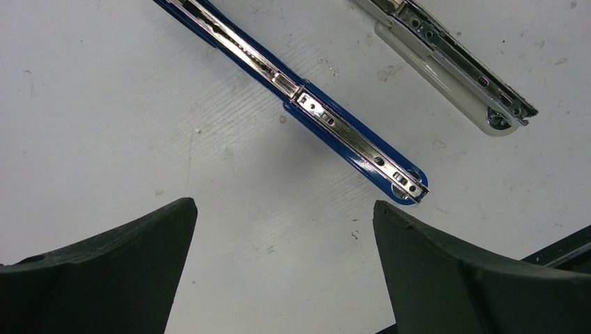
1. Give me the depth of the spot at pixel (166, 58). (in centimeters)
26.2 centimeters from the camera.
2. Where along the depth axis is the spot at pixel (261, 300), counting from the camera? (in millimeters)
Estimated at 310 millimeters.
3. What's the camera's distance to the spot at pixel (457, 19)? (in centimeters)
The depth is 25.2 centimeters.
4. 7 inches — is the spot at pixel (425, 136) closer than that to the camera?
no
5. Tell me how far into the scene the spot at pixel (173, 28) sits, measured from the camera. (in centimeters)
I'd estimate 25.6 centimeters.
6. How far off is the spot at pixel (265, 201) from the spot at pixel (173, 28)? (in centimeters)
Around 17.2 centimeters, point to point.
